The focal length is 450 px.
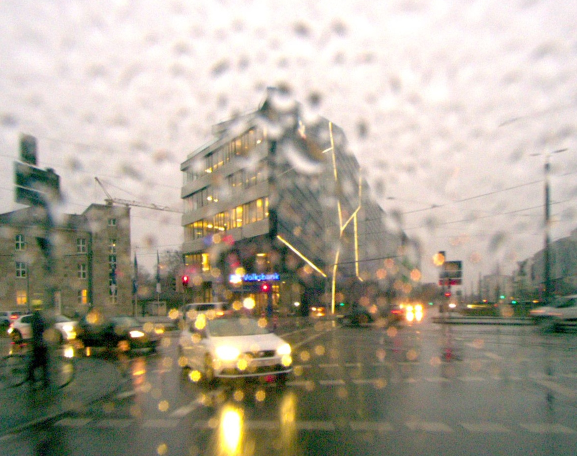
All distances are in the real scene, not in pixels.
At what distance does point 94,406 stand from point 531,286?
4387 cm

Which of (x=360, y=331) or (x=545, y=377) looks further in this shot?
(x=360, y=331)

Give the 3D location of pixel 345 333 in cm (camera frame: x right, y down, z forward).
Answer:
(308, 557, 2322)

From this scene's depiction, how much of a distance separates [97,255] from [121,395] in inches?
2291

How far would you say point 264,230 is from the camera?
4497 cm

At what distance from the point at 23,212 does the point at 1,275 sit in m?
9.62

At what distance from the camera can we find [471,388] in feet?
26.5

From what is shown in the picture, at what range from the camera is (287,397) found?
25.8ft

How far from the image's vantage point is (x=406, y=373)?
10.2m

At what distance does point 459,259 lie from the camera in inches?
1580

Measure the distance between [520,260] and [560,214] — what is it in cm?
485

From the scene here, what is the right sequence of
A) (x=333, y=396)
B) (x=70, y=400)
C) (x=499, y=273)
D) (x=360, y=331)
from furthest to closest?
(x=499, y=273), (x=360, y=331), (x=70, y=400), (x=333, y=396)

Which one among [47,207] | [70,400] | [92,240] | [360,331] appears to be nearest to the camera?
[70,400]

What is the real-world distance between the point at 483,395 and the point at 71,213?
68.5 meters

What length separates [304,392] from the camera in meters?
8.40

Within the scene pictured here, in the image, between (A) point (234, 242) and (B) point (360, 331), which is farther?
(A) point (234, 242)

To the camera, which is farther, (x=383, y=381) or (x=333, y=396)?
(x=383, y=381)

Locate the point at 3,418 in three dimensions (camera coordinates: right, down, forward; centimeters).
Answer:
(-460, 307, 697)

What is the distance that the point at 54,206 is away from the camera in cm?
1523

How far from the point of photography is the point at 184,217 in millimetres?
60869

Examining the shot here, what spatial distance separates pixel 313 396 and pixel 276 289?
4784cm

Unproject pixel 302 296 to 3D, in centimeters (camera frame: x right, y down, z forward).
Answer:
(175, 791, 5081)

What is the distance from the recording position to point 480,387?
824 cm
